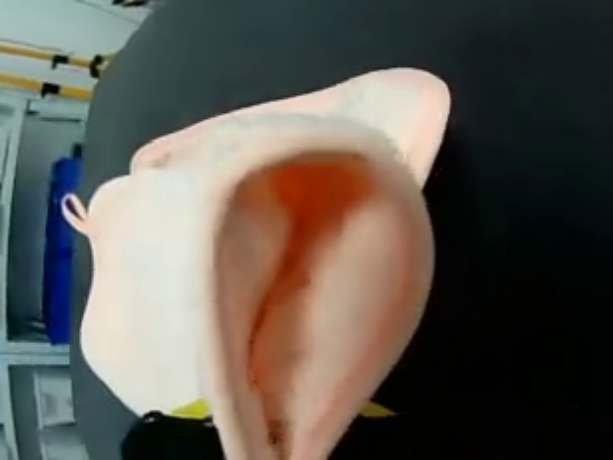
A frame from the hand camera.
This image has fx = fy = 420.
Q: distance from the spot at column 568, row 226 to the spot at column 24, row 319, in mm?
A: 2253 mm
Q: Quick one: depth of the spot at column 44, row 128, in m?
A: 1.801 m
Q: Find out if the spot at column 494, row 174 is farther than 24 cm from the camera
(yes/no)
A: no
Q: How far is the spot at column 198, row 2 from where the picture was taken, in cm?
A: 30.8 cm
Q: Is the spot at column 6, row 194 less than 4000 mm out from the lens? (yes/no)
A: yes
